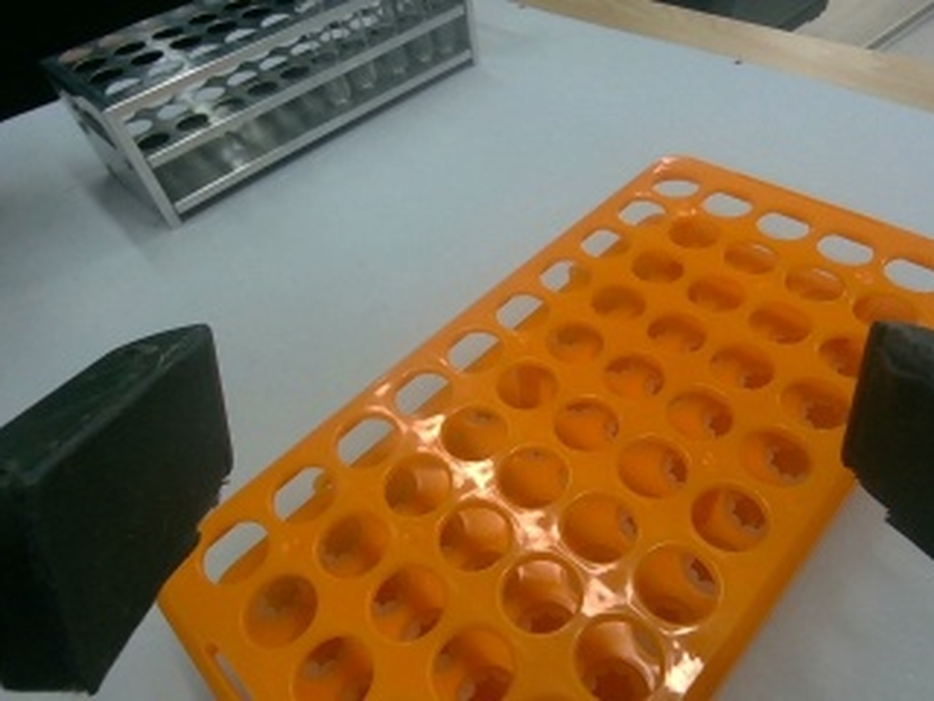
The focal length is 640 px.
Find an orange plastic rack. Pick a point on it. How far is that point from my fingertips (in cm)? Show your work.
Where the fingertips would meet: pixel (539, 387), depth ≈ 11.2 cm
Orange plastic rack: pixel (529, 533), depth ≈ 15.9 cm
Ahead = object depth - fingertip depth = 15.9 - 11.2 = 4.7 cm
Right of the fingertips ≈ 0.1 cm
Down from the fingertips ≈ 3.9 cm
Straight-line distance = sqrt(ahead^2 + right^2 + down^2) = sqrt(4.7^2 + 0.1^2 + 3.9^2) = 6.1 cm
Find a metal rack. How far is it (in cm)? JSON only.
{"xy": [220, 83], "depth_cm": 36.4}
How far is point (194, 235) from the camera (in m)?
0.353
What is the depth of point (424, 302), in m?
0.295
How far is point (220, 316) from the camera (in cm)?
30.5
